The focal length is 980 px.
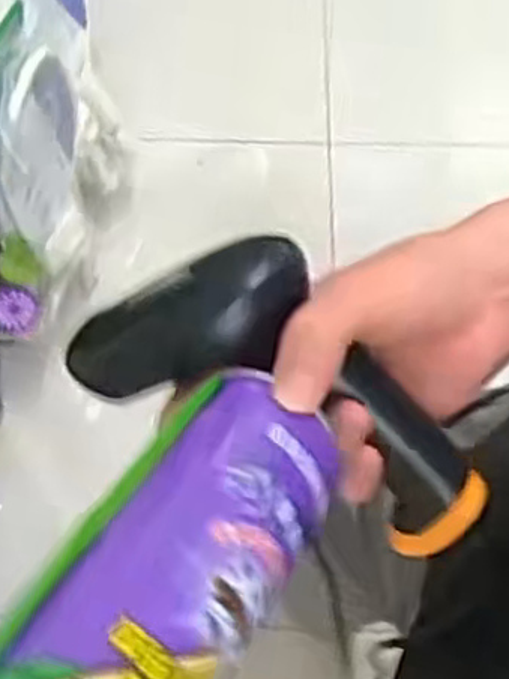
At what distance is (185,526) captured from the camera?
0.302 metres

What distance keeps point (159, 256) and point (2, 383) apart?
484mm

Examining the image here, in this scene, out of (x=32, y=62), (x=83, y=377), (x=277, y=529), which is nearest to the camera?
(x=277, y=529)

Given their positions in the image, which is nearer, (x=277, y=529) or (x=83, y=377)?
(x=277, y=529)

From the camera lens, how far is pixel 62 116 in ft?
3.972

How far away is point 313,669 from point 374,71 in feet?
3.886

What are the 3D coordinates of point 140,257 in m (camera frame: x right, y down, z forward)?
(-0.207, -0.149, 1.752)

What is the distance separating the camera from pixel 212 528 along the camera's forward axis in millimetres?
305

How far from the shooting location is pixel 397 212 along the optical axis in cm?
168.6

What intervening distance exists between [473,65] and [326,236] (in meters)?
0.614

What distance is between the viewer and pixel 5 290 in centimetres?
131.3

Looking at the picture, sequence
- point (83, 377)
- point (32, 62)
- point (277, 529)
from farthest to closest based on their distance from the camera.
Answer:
point (32, 62) > point (83, 377) > point (277, 529)

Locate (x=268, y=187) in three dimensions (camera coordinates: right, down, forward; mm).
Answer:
(23, -270, 1710)

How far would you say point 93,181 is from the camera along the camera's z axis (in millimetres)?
1400

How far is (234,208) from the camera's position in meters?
1.723

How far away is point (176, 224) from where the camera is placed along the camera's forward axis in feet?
5.672

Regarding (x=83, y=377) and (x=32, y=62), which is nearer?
(x=83, y=377)

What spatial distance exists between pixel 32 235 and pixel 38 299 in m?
0.161

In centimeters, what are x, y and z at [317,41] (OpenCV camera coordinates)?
(12.4, -58.2, 187.3)

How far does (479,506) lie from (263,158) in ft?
4.367

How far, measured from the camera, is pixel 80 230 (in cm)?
133.4

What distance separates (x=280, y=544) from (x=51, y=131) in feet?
3.105
